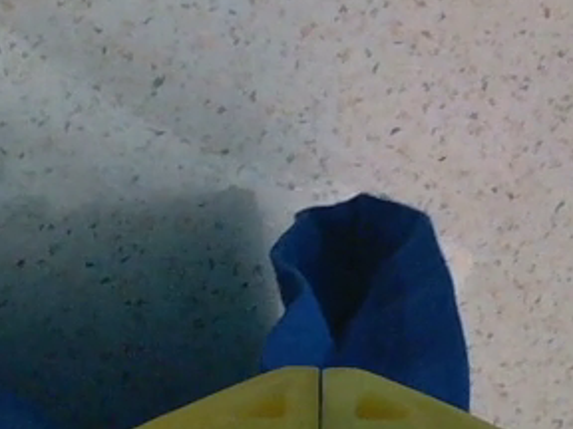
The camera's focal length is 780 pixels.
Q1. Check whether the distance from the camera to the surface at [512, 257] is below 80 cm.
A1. Yes.

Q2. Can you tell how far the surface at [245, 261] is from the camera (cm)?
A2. Estimated at 27.1 cm.

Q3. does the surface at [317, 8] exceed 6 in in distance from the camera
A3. Yes.

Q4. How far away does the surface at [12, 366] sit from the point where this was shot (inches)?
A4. That's 9.6 in.

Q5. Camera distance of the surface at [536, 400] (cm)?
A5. About 32.5 cm.

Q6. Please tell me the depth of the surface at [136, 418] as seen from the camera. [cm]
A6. 26.0 cm from the camera.

